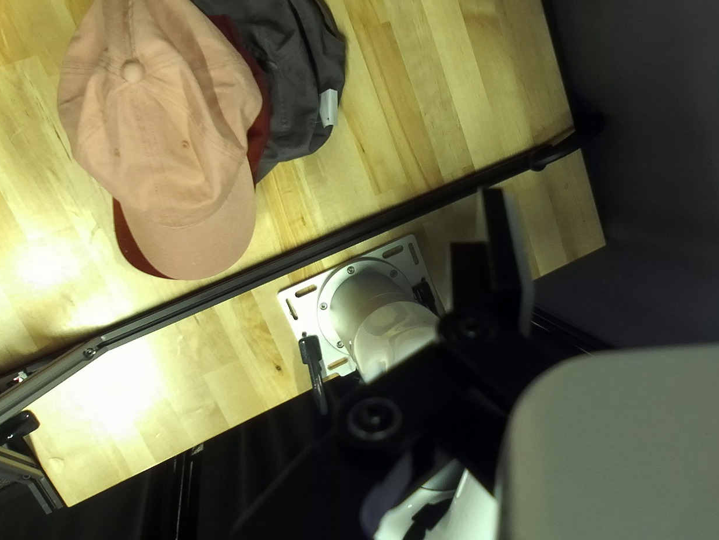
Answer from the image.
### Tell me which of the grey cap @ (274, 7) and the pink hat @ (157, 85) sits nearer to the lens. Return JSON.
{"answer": "pink hat"}

